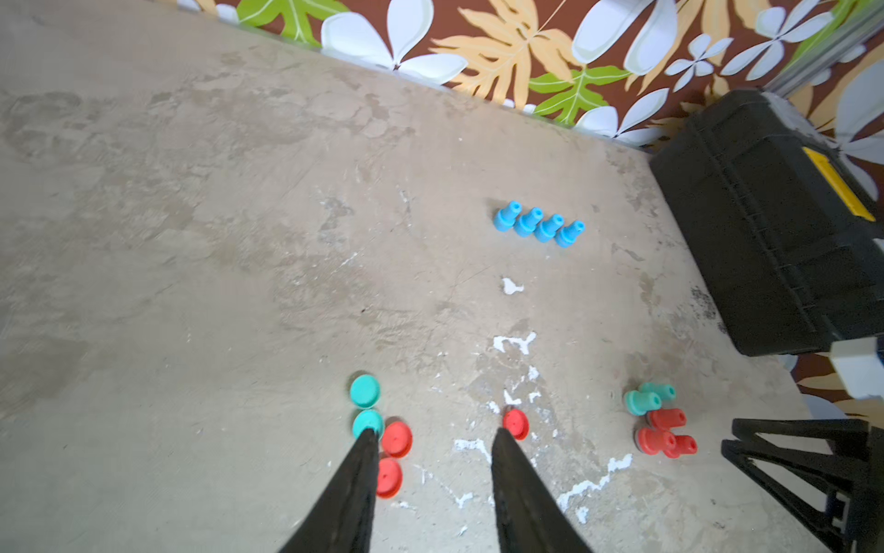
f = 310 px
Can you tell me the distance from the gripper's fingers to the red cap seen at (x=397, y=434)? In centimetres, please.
19.4
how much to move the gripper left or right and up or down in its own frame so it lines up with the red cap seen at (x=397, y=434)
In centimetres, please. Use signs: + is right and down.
[-3.5, 15.1]
